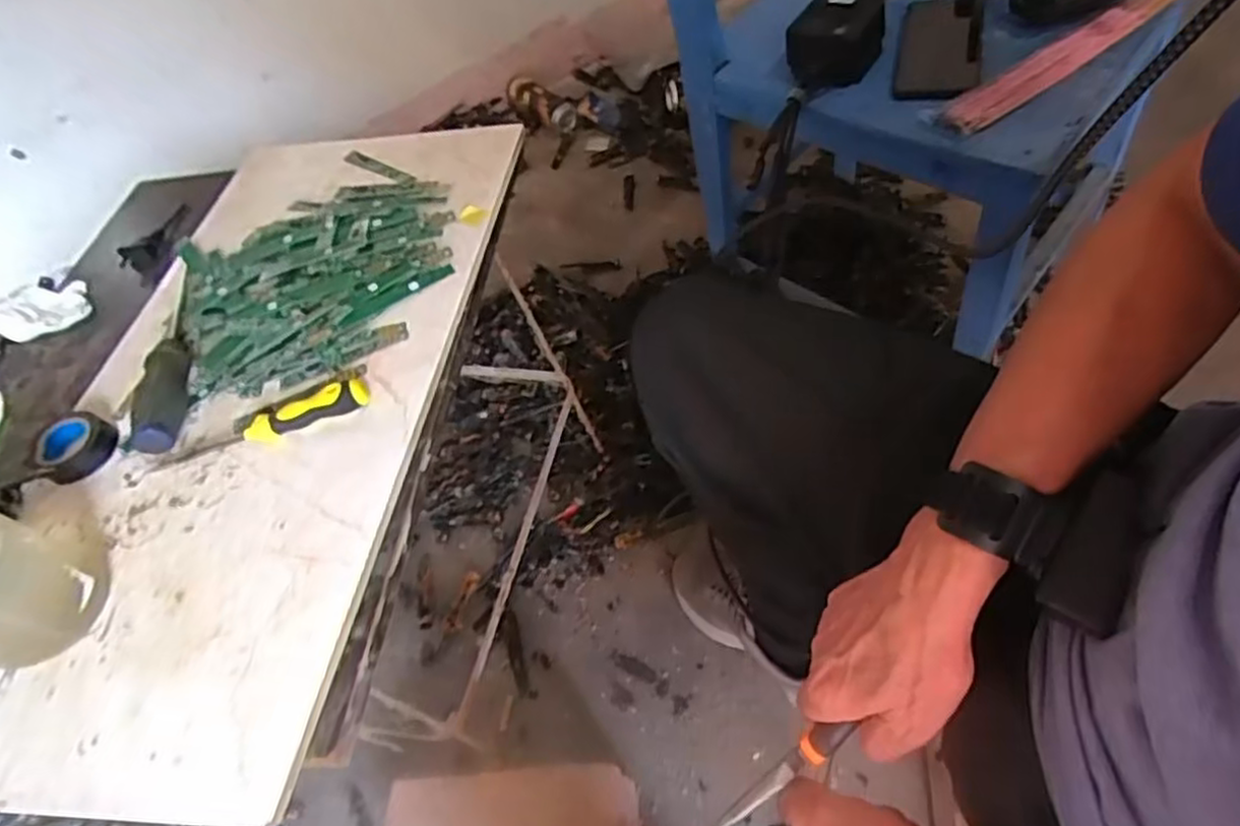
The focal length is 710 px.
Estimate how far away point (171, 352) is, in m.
0.56
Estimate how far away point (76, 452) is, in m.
0.53
